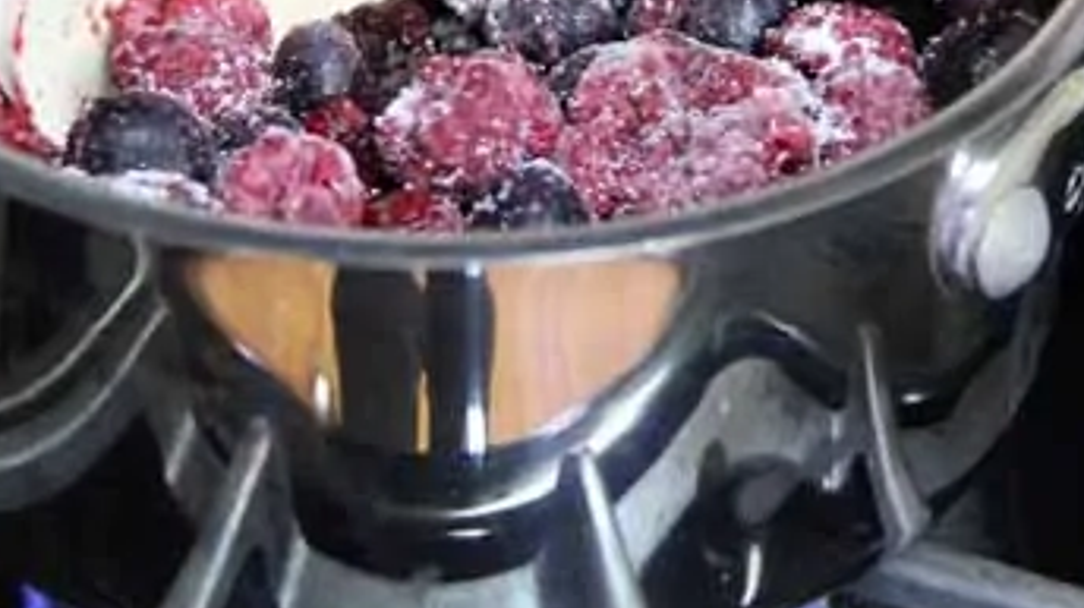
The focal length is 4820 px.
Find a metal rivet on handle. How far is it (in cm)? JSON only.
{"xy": [1013, 244], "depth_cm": 51.8}
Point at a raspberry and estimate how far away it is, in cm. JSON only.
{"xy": [682, 127], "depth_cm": 56.1}
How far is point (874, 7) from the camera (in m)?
0.591
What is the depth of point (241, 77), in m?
0.583
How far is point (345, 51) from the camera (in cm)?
59.3
